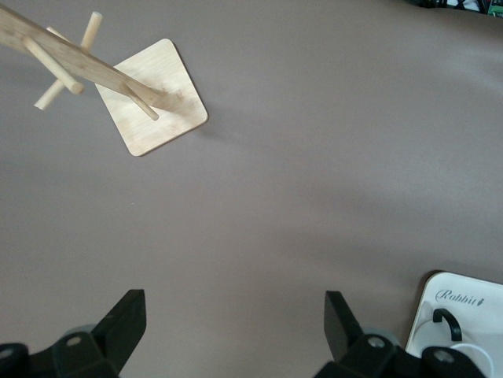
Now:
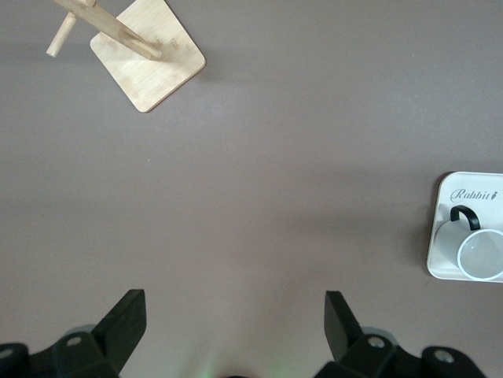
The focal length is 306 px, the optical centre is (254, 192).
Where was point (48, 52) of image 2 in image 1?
[36, 105]
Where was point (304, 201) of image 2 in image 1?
[285, 275]
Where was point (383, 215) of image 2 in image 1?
[363, 302]
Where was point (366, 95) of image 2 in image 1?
[364, 179]
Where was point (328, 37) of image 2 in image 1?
[334, 116]
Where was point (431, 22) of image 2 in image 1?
[439, 120]
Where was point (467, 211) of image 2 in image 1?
[450, 318]
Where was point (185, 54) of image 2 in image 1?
[189, 107]
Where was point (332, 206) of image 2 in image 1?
[312, 284]
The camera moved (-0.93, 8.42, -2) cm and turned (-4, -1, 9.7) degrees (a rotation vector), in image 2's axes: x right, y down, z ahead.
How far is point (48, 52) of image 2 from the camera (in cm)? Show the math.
Same point in image 1: (36, 105)
Lens distortion: small
Corrected for the turn = (36, 105) rotated by (4, 1, -9.7) degrees = (27, 121)
Parallax in y = 121 − 52 = 69 px
Pixels from centre = 121 − 192 = -71 px
Depth = (focal length × move down − pixels from centre × move ahead) ÷ parallax = (306 × 8.42 − (-71) × (-2)) ÷ 69 = (2576.52 − 142) ÷ 69 = 2434.52 ÷ 69 = 35.3 cm
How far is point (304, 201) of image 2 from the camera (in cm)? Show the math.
Same point in image 1: (285, 275)
Lens distortion: small
Corrected for the turn = (285, 275) rotated by (4, 1, -9.7) degrees = (301, 246)
Parallax in y = 246 − 201 = 45 px
Pixels from centre = 246 − 192 = 54 px
Depth = (focal length × move down − pixels from centre × move ahead) ÷ parallax = (306 × 8.42 − 54 × (-2)) ÷ 45 = (2576.52 − (-108)) ÷ 45 = 2684.52 ÷ 45 = 59.7 cm
